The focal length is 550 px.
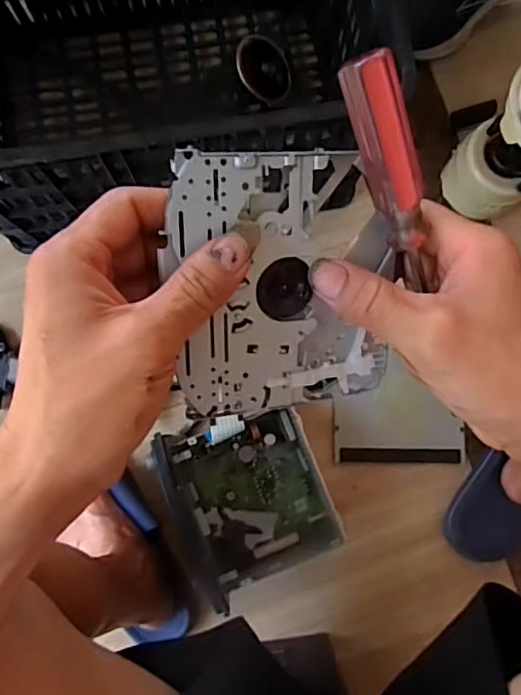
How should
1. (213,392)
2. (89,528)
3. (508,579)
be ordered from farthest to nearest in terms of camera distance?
(508,579) → (89,528) → (213,392)

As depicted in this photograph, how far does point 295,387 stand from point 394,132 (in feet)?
0.424

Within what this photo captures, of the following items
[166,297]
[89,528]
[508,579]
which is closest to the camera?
[166,297]

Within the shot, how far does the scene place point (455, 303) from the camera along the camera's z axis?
239mm

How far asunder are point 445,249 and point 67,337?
17.1 cm

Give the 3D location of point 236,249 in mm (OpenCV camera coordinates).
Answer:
(-10, -42, 237)

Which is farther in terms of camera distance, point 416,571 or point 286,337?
point 416,571

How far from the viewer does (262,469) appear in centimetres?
72.5

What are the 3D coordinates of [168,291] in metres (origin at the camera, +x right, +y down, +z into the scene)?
(-0.038, -0.023, 0.225)

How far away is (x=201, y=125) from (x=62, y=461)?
16.10 inches

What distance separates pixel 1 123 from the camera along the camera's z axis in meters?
0.744

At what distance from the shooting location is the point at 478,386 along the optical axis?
0.237 m

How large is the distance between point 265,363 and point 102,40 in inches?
27.33

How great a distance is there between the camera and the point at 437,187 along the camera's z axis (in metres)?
0.771

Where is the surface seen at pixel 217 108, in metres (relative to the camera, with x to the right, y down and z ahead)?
(-0.060, -0.332, 0.770)

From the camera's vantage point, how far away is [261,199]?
25.0 centimetres

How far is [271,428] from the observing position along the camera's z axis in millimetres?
717

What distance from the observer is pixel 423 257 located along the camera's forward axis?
10.68 inches

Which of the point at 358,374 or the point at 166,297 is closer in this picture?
the point at 166,297

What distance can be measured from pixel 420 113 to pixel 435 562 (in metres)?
0.638

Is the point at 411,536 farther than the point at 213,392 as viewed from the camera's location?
Yes

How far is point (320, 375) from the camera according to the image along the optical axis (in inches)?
11.31

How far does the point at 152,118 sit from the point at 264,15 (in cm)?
21.7
